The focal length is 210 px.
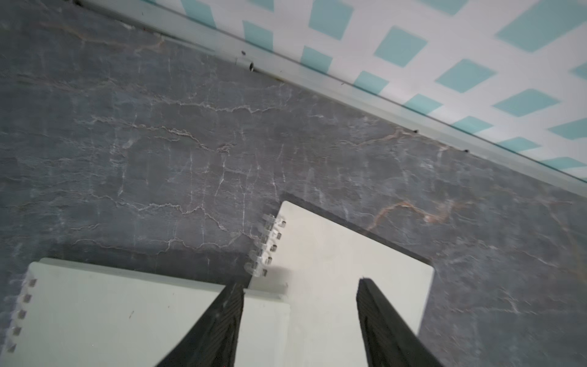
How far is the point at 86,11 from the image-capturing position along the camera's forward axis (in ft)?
0.580

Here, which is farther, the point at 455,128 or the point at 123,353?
the point at 455,128

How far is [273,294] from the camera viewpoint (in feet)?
0.523

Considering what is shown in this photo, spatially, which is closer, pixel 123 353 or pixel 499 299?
pixel 123 353

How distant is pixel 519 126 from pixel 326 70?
0.200 meters

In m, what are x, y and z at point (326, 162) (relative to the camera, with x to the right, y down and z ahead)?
(0.028, -0.013, 0.190)

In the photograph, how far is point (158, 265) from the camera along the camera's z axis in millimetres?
163

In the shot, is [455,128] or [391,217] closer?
[391,217]

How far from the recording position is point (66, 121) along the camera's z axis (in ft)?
0.545

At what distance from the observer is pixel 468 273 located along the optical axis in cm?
19.6

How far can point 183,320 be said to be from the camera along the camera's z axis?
5.67 inches

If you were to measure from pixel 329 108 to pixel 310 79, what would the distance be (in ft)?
0.110

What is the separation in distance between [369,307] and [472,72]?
0.637ft

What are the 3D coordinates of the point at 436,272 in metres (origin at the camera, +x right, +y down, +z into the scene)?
(0.131, 0.083, 0.193)

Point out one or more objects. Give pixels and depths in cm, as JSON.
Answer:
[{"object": "large notebook", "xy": [110, 311], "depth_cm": 14.0}]

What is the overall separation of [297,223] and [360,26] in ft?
0.516

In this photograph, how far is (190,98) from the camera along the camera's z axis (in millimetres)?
180

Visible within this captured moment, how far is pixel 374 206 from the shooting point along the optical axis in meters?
0.191
